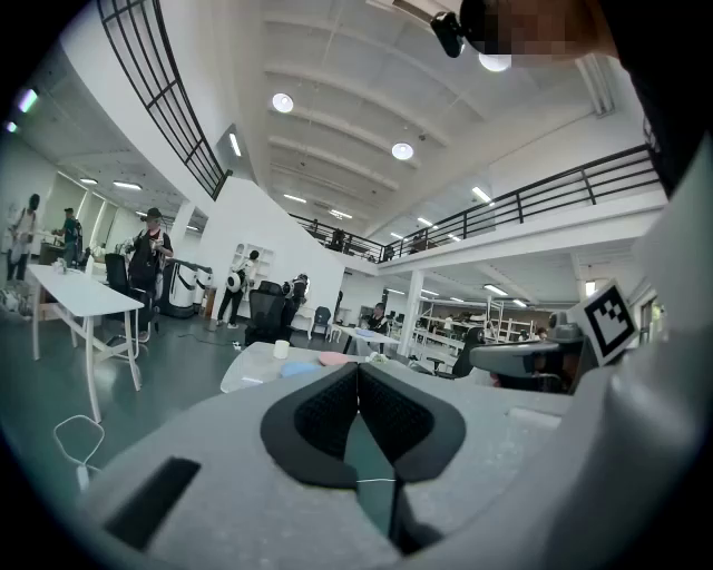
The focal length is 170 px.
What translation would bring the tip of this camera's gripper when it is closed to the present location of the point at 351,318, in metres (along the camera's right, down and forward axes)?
(-0.193, 1.626, 7.023)

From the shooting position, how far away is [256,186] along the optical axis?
3.804 metres

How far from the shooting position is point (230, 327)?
2894 millimetres

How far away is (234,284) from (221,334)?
95.2 centimetres

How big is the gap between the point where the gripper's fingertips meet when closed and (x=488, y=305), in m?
3.281

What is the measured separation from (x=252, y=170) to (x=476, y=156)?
7.270m

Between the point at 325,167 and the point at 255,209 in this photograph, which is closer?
the point at 255,209

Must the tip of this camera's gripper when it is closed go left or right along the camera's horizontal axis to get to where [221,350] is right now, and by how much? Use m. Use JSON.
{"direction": "left", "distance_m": 1.965}

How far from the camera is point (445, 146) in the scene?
416.9 centimetres

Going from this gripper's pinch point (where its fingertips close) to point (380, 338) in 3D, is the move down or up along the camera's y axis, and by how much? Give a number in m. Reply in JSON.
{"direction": "down", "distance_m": 0.722}

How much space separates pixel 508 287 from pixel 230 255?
754.1cm

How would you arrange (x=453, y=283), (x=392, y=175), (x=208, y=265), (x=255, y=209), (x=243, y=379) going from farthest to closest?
(x=392, y=175), (x=453, y=283), (x=255, y=209), (x=208, y=265), (x=243, y=379)

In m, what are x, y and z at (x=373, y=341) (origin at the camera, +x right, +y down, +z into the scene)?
(0.216, 0.736, 1.946)

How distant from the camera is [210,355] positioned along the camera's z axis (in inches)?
67.20

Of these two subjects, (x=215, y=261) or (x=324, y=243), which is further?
(x=324, y=243)

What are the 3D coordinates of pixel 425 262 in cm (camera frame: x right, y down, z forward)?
(182.2, -47.3, 423.5)

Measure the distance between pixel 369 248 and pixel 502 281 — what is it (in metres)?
4.879

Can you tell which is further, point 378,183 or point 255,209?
point 378,183

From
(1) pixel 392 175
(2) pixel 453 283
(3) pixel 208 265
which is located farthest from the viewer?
(1) pixel 392 175

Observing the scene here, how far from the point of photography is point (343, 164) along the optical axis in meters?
5.574

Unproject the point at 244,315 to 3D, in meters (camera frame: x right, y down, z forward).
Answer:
(-2.793, 0.896, 3.741)

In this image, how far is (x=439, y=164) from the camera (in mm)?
4460

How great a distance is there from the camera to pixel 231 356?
1912mm

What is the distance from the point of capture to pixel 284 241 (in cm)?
406.7

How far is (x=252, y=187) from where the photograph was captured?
3.764 m

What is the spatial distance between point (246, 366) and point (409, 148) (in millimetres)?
4805

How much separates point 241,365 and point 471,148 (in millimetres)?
5973
